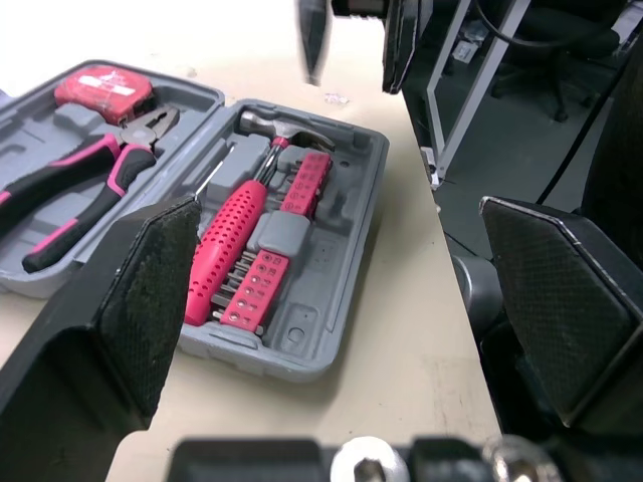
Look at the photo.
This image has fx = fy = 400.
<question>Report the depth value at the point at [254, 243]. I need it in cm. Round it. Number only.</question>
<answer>21</answer>
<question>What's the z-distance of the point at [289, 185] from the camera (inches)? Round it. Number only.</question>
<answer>10</answer>
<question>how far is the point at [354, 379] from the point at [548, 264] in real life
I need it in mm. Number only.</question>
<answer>128</answer>
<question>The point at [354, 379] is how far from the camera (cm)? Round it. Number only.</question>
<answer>18</answer>
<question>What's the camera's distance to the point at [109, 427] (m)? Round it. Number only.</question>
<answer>0.06</answer>
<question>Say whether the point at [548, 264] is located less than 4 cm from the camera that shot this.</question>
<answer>no</answer>
